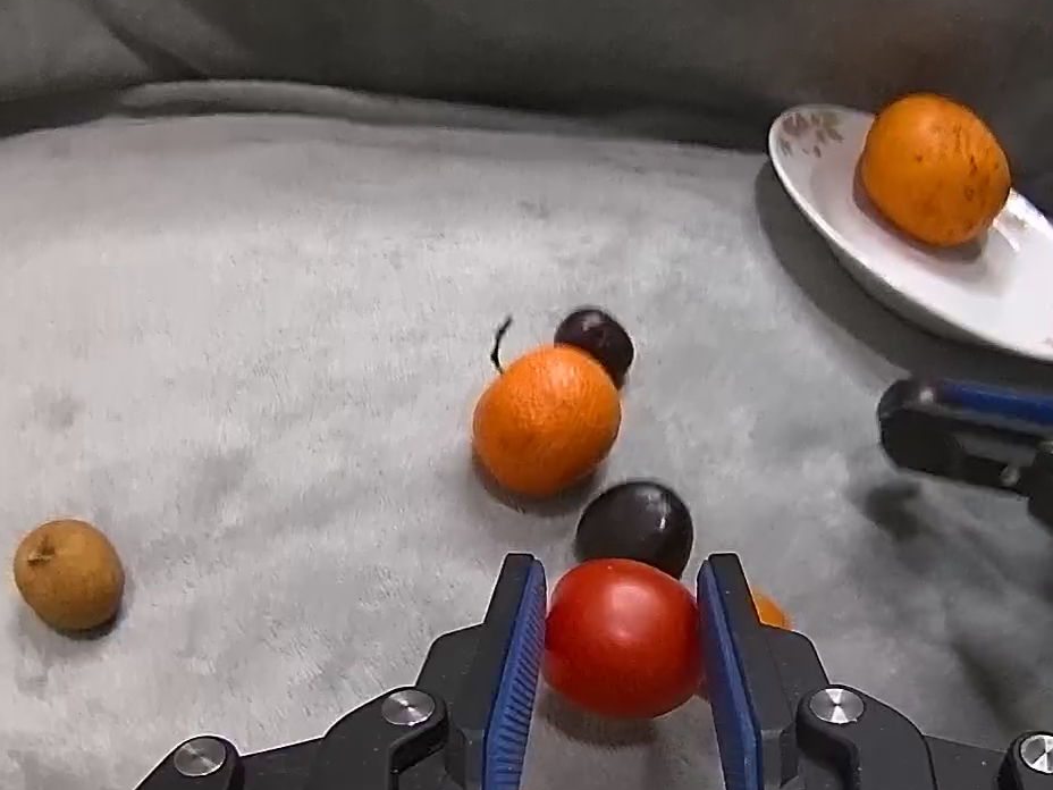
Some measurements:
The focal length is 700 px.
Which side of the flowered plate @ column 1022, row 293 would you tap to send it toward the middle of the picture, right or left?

Right.

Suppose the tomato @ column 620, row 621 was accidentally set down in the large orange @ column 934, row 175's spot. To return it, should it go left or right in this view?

Left.

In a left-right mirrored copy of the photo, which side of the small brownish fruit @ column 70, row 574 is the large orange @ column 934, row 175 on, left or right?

Left.

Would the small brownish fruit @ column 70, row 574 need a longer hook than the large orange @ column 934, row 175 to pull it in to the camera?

No.

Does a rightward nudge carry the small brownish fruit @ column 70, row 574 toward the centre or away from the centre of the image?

Toward the centre.

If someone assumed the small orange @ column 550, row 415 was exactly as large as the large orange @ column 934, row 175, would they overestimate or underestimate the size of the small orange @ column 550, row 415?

Overestimate.

